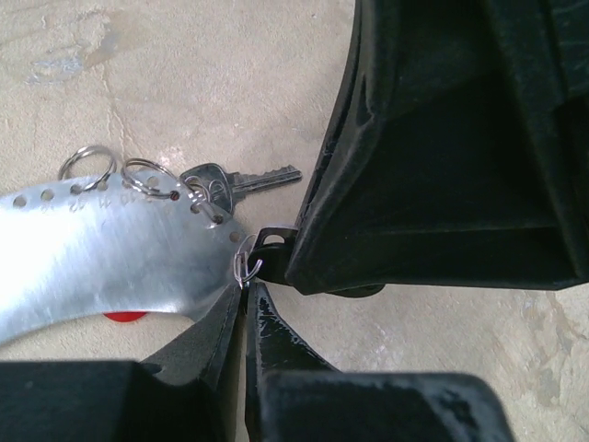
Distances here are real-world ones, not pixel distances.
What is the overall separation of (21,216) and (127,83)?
71 mm

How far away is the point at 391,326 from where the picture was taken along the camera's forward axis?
16.9 centimetres

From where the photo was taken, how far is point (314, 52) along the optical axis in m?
0.20

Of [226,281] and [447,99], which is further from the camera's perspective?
[226,281]

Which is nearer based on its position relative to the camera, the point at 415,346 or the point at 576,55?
the point at 576,55

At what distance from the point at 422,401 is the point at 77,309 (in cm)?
14.1

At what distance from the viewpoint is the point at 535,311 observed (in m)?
0.19

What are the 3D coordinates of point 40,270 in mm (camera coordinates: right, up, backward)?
(-93, -18, -138)

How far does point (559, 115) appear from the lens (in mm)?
62

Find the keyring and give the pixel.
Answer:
[113, 166]

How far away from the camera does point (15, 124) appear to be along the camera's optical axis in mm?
152

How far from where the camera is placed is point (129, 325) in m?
0.14

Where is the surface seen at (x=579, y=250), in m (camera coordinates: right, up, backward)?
(0.057, -0.006, -0.082)

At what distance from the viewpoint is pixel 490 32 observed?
0.191 ft

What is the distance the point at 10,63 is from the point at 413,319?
0.20 metres

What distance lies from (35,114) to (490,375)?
0.725ft

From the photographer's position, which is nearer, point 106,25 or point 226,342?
point 226,342

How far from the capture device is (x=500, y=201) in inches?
3.34
